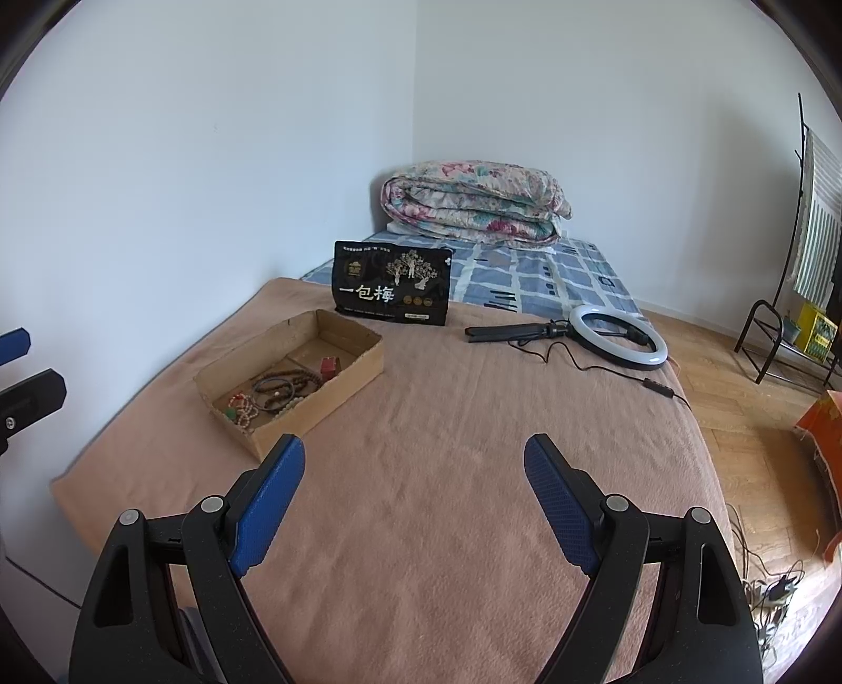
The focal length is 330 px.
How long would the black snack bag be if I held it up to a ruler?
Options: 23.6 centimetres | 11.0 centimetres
23.6 centimetres

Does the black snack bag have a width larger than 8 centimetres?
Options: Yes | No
Yes

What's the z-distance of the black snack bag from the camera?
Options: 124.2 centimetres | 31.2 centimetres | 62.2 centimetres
62.2 centimetres

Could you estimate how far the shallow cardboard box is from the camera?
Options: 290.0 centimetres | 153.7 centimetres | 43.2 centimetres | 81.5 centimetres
43.2 centimetres

